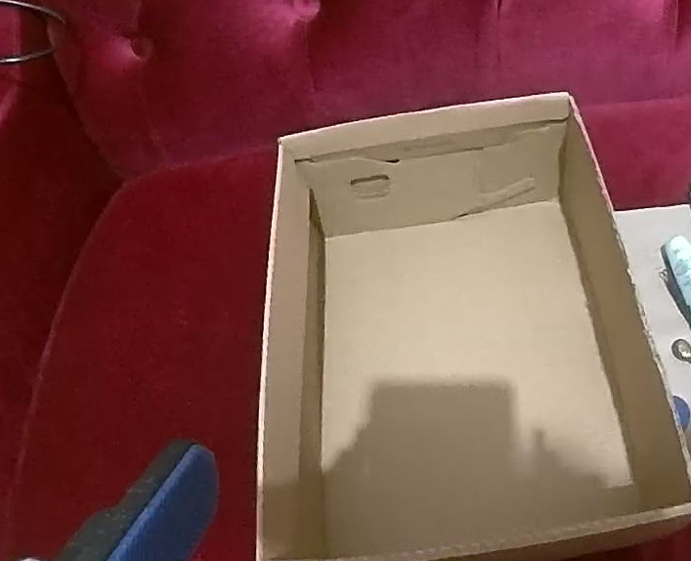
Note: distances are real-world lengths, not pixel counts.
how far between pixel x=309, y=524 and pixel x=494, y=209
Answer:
About 29.5cm.
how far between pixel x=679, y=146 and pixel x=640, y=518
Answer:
About 39.2cm.
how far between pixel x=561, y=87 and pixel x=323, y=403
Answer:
About 38.4cm.
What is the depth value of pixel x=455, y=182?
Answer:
About 47.2cm.
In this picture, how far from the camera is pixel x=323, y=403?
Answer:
About 44.2cm.
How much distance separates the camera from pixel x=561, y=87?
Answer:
About 55.7cm.
